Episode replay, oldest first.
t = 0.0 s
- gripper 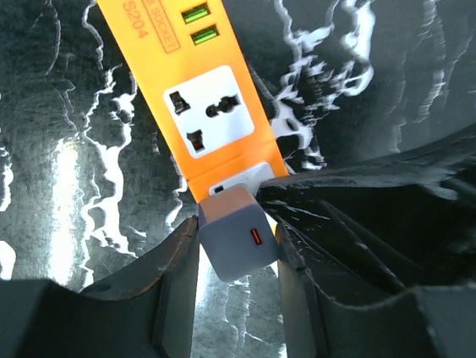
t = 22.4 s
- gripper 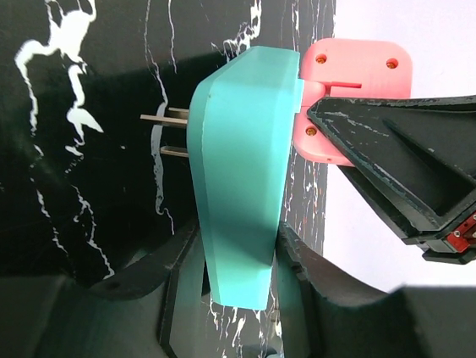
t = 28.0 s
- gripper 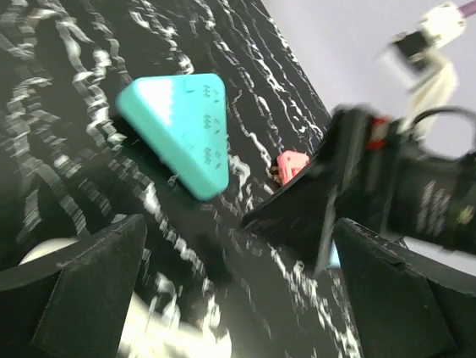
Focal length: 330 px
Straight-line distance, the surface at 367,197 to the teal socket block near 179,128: 19 cm.
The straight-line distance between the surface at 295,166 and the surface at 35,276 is 39 cm.
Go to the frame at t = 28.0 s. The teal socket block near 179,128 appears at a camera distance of 32 cm.
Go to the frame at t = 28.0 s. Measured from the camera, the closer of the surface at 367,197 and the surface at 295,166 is the surface at 367,197.
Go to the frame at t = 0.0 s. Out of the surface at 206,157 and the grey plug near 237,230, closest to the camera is the grey plug near 237,230.
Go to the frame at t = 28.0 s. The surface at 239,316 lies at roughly 33 cm from the camera.
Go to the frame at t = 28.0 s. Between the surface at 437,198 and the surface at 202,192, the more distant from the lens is the surface at 202,192.
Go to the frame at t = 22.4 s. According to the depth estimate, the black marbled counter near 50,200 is 10 cm from the camera.
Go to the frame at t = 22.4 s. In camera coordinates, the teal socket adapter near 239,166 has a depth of 11 cm.
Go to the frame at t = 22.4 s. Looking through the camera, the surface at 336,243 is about 50 cm away.
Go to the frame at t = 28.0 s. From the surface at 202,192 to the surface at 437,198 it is 22 cm.
